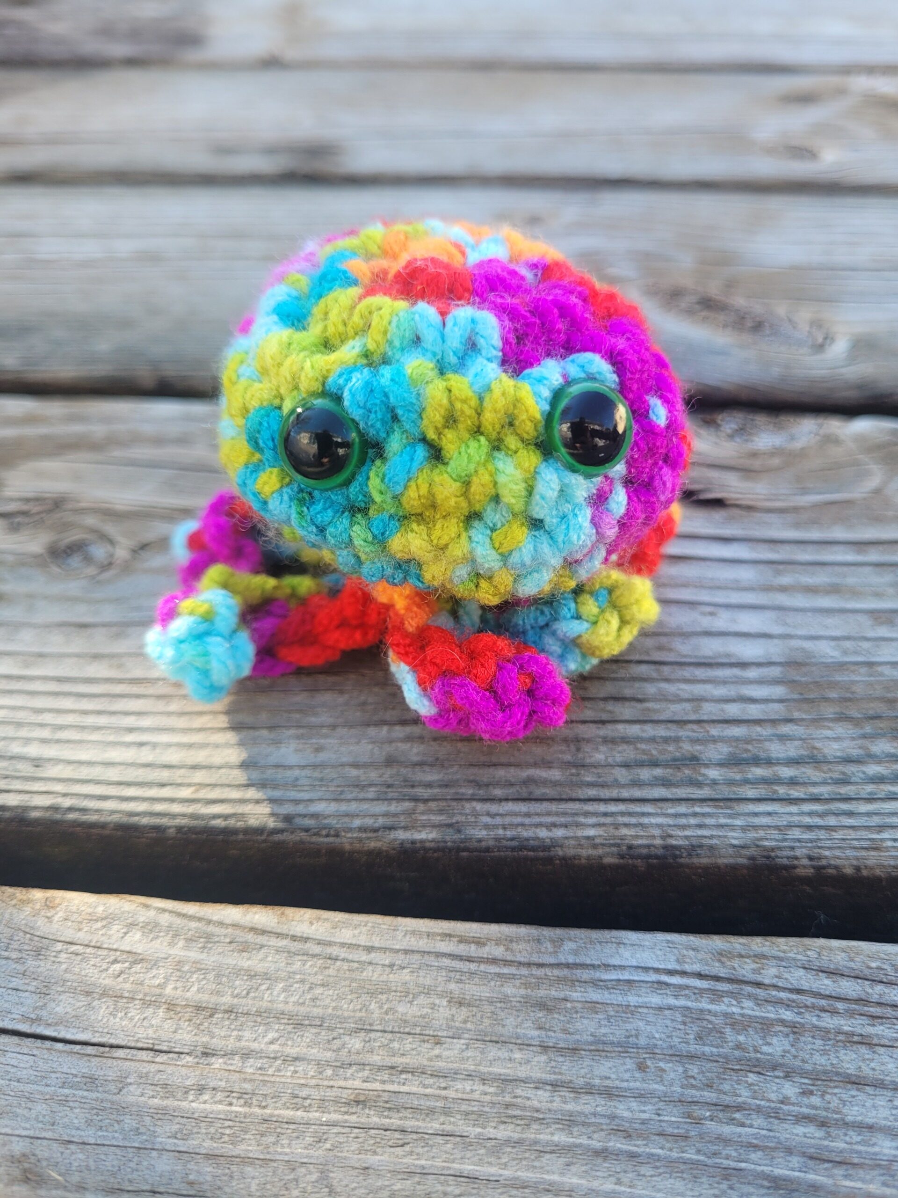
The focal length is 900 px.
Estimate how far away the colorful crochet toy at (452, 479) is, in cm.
16.9
